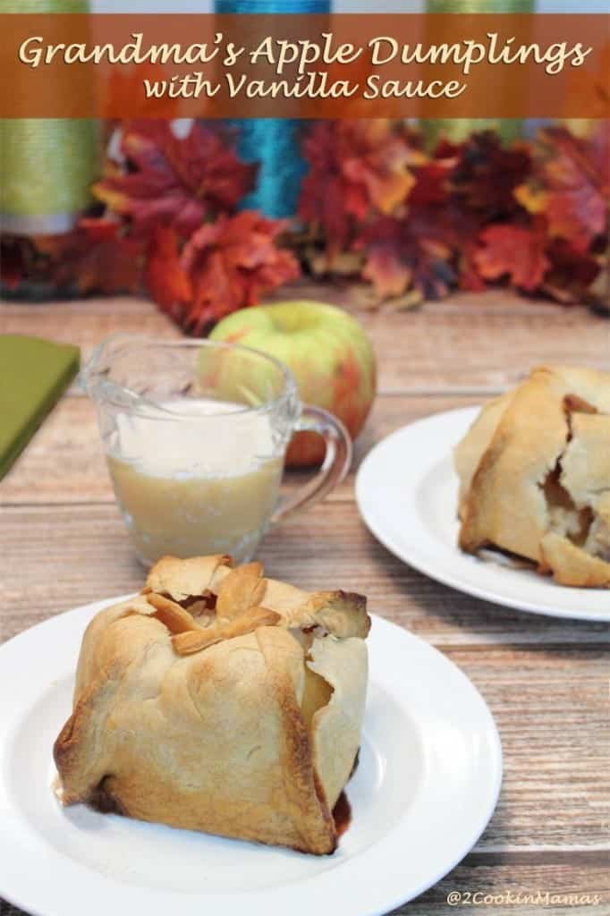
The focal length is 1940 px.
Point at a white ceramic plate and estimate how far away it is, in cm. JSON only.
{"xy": [432, 524], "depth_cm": 77.8}
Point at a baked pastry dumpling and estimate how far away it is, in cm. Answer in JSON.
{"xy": [219, 704], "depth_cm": 58.9}
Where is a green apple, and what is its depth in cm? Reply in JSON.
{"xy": [312, 361], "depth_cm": 84.0}
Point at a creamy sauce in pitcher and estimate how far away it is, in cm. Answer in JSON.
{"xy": [195, 478], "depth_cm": 74.0}
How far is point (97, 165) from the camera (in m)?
1.06
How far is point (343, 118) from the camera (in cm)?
104.6
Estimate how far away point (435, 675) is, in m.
0.65
